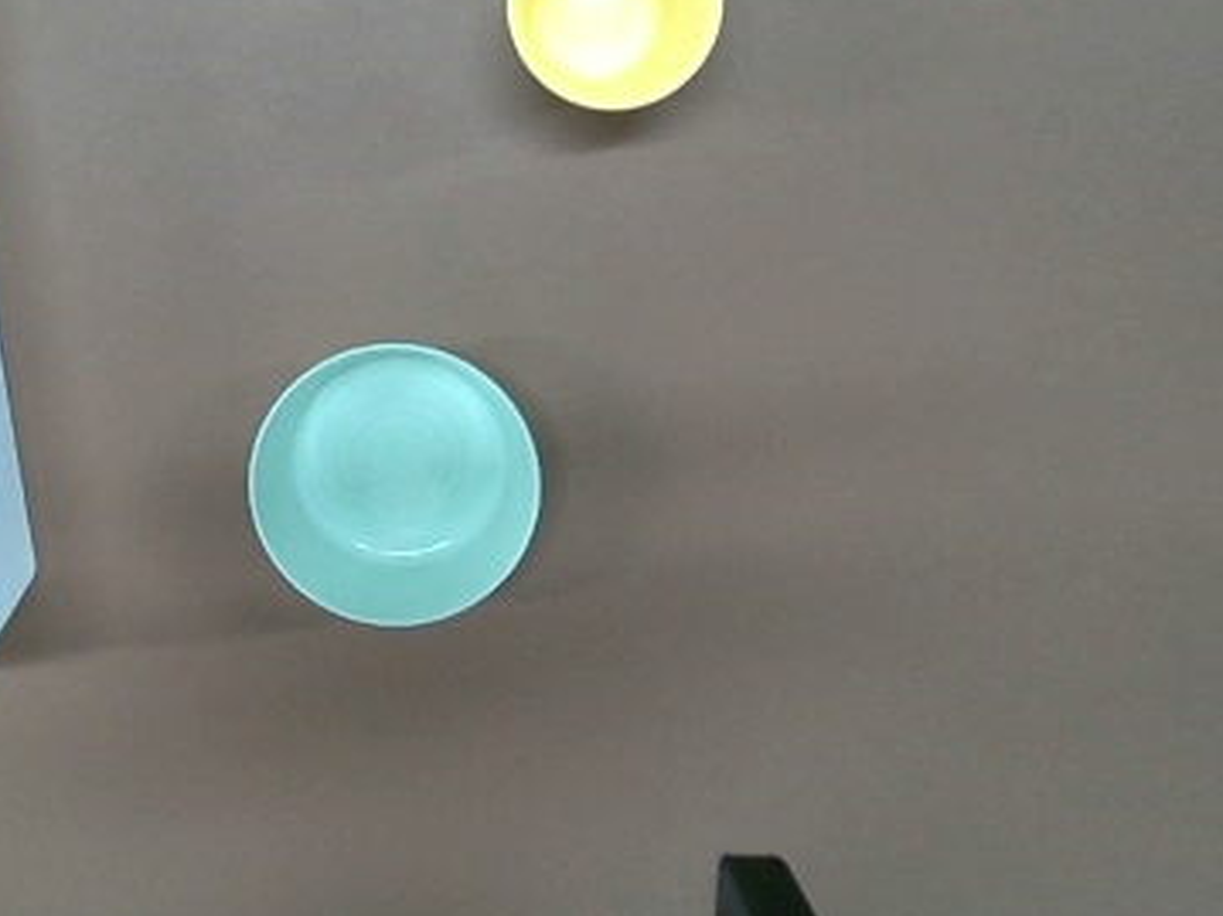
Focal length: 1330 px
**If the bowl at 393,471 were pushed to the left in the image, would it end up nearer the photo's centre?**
no

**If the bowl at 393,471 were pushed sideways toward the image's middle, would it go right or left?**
right

